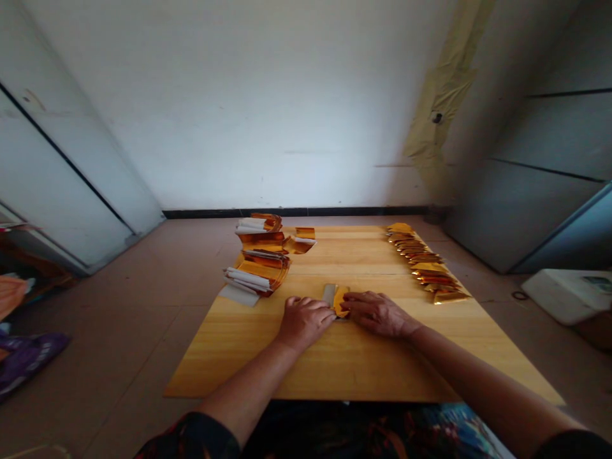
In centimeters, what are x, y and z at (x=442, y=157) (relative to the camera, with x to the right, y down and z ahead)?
(98.5, -68.5, 140.8)

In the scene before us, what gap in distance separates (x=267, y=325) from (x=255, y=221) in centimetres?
39.1

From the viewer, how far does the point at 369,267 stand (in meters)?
0.559

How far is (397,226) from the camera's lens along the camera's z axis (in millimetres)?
718

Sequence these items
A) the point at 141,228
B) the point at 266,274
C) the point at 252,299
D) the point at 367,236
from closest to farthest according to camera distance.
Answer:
the point at 252,299
the point at 266,274
the point at 367,236
the point at 141,228

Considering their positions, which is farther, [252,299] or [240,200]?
[240,200]

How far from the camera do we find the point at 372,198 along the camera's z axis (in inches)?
70.97

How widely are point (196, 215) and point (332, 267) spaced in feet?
5.892

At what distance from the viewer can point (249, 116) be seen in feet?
4.270

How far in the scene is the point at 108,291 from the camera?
1140mm

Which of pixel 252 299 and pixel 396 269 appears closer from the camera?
pixel 252 299

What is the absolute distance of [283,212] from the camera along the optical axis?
1.908 metres

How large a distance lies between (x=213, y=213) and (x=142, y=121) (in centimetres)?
95.4

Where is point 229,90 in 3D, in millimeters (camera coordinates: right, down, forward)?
(-465, -1127, 1216)

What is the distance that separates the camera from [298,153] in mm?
1471

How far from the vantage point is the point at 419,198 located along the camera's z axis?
1795 mm

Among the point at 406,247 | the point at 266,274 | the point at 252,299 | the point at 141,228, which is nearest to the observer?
the point at 252,299

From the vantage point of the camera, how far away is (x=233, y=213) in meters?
1.867

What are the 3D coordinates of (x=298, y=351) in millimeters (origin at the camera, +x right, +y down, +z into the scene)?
(-12, 270, 340)

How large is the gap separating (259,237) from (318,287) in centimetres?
32.9

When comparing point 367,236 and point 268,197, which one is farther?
point 268,197

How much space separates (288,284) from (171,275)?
1.043 metres

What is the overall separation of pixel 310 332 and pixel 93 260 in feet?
5.638
